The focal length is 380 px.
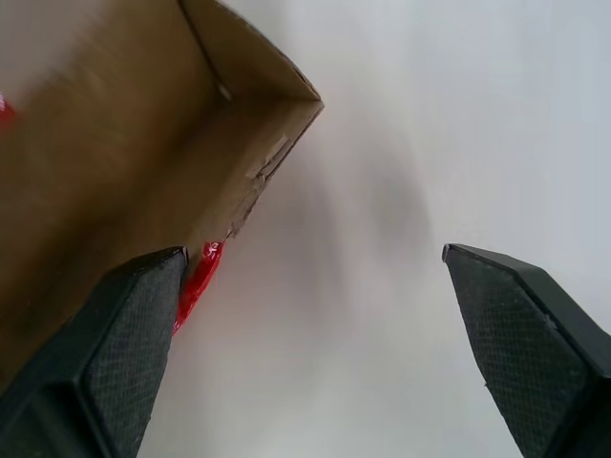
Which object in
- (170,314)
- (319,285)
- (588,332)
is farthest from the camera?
(319,285)

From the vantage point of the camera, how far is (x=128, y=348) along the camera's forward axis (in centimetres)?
6.7

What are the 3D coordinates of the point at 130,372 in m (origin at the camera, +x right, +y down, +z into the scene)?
(-0.031, 0.026, 0.067)

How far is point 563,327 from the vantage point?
0.061 m

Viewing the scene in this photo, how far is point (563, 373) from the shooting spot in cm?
5.9

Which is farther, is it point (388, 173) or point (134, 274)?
point (388, 173)

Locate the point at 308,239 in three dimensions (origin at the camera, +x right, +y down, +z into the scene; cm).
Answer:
(0.3, 0.4, 13.6)

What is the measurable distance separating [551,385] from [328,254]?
0.083 meters

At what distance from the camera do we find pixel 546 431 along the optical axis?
6.3 centimetres

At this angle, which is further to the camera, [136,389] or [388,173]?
[388,173]

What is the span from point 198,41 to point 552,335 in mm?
117

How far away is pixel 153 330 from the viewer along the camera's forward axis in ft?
0.253

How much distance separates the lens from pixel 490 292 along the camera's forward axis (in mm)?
79

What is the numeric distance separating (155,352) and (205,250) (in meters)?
0.029

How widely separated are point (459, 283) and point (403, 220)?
0.150ft

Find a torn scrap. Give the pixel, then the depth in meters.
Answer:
(200,277), 0.095 meters

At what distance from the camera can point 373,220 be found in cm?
13.7

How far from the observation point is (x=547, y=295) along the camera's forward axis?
67mm
